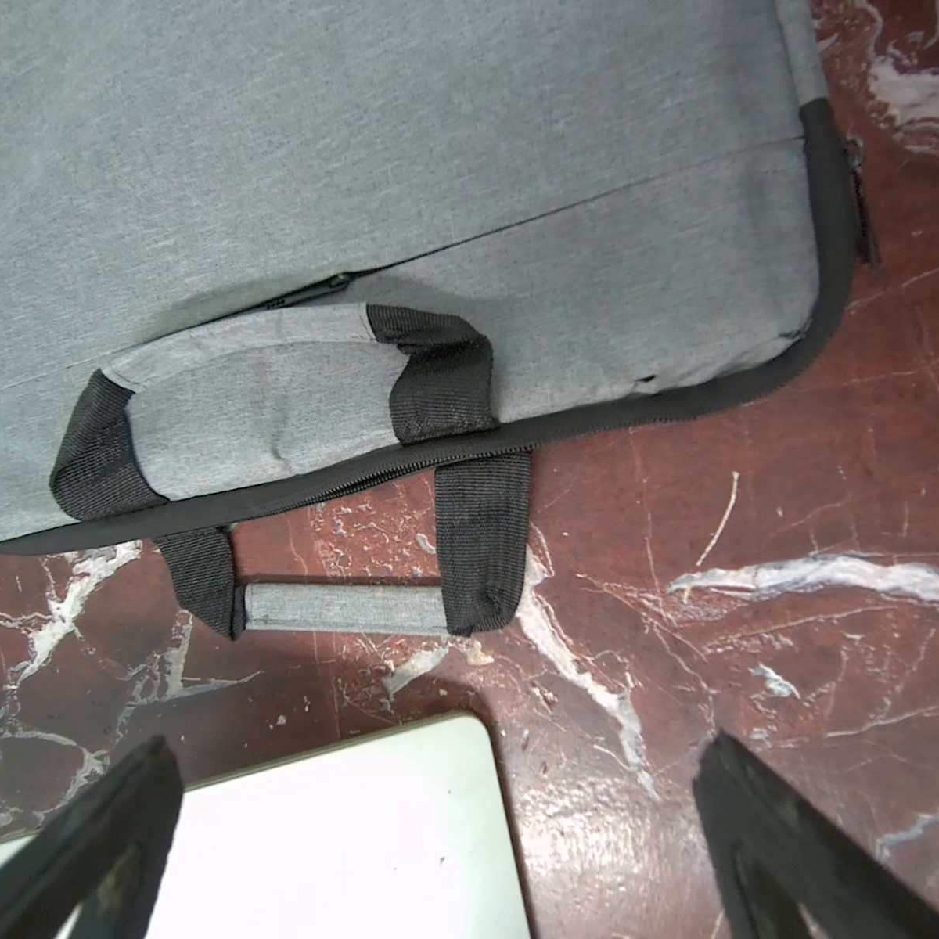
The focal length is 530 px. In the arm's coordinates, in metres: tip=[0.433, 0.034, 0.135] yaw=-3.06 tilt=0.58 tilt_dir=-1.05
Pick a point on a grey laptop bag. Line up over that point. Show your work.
Grey laptop bag: pixel (314, 249)
Where the gripper would land: (519, 619)
Gap right in the image ~ -0.075 m
Gap up in the image ~ 0.135 m
Image right, in the arm's axes = (cos(yaw), sin(yaw)) = (cos(-3.06), sin(-3.06)) = (-0.997, -0.082)
Image up, in the arm's axes = (-sin(yaw), cos(yaw)) = (0.082, -0.997)
Move = gap right * image right + gap up * image up = -0.075 * (-0.997, -0.082) + 0.135 * (0.082, -0.997) = (0.086, -0.128) m
Target = tip + move = (0.433, 0.034) + (0.086, -0.128) = (0.519, -0.094) m
Length of the move = sqrt(0.086**2 + (-0.128)**2) = 0.154 m
Already lined up (within 0.02 m)? 0.154 >= 0.02, so no
